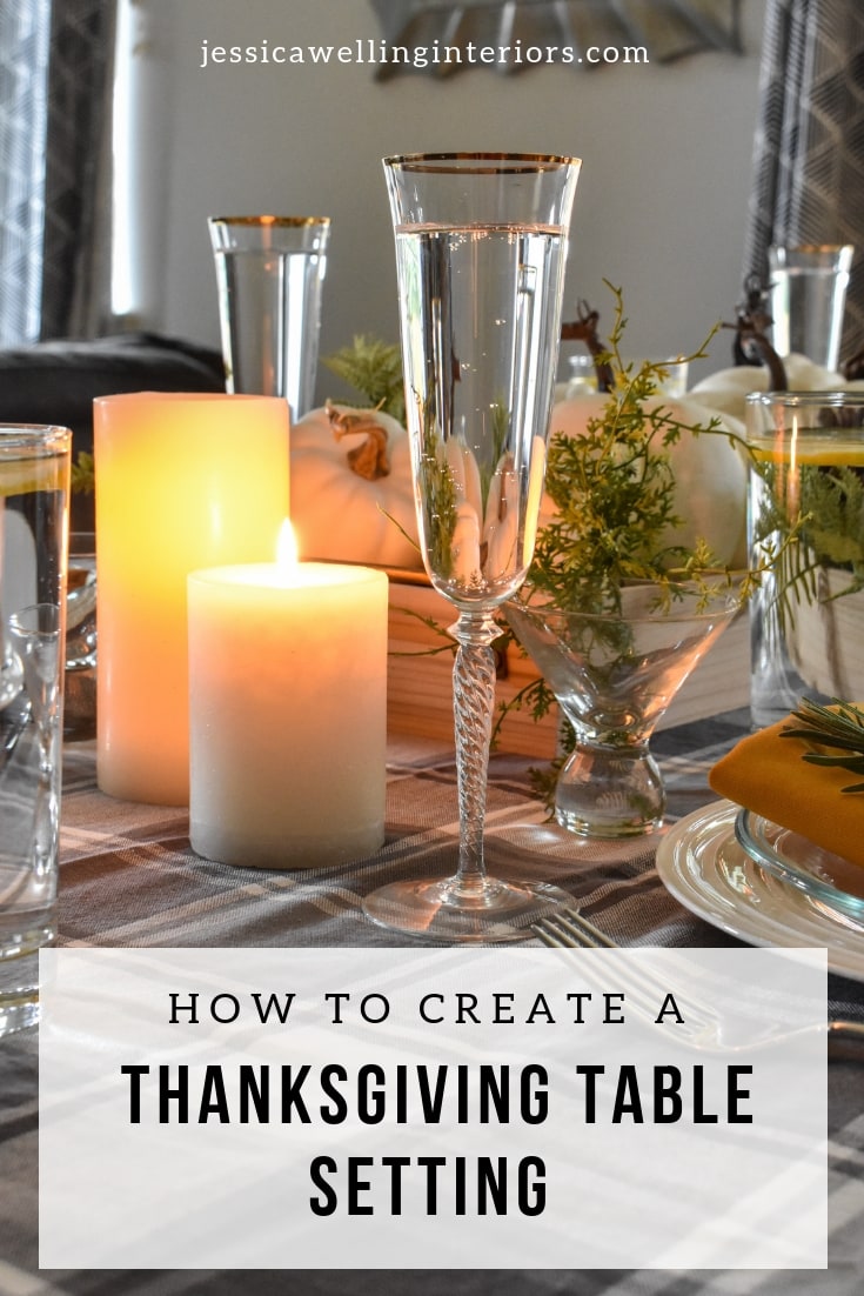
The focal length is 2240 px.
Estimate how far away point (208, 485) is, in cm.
83.9
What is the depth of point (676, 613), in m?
0.788
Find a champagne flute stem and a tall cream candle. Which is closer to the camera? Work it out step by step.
Champagne flute stem: pixel (471, 741), depth ≈ 73.5 cm
Tall cream candle: pixel (152, 555), depth ≈ 83.6 cm
Depths: 73.5 < 83.6
Closer to the camera: champagne flute stem
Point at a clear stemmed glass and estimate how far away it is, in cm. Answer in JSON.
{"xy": [475, 458], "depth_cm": 71.1}
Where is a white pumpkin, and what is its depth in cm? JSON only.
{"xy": [690, 473], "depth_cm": 92.6}
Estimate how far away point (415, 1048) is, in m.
0.633
